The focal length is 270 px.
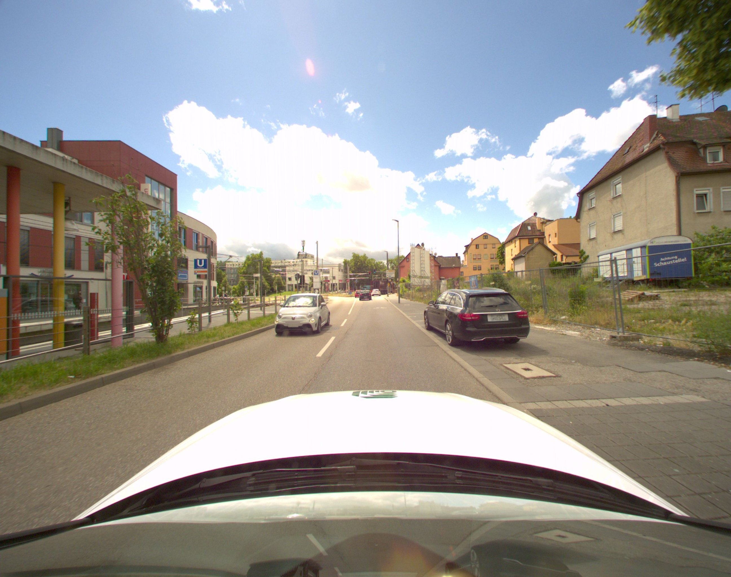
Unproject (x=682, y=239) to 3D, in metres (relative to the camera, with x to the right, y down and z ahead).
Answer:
(18.31, -2.74, 16.05)

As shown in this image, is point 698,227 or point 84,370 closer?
point 84,370

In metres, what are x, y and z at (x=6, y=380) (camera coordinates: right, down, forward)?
(-5.50, 1.40, 4.13)

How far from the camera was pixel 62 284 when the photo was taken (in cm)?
811

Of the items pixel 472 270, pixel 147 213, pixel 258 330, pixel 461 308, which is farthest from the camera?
pixel 472 270

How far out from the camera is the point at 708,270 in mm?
17223

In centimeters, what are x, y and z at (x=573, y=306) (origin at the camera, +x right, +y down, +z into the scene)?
(790, 77, 1066)

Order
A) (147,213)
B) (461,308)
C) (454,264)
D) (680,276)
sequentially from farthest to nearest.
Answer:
(454,264) → (680,276) → (147,213) → (461,308)

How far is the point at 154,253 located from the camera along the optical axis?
7681 mm

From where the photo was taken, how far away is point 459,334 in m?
6.49

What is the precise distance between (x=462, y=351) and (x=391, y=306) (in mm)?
17473

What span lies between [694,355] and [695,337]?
38cm

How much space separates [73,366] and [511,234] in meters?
73.3

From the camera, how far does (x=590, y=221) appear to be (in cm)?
2711

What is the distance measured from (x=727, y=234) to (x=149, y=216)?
90.5 feet

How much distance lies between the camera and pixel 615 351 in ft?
18.3

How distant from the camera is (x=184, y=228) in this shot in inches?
283

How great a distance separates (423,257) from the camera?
4145 centimetres

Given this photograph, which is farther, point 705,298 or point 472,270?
point 472,270

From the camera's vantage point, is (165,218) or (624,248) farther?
(624,248)

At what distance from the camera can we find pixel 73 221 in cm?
921

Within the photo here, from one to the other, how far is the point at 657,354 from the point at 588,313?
3.93m

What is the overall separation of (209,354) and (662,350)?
388 inches
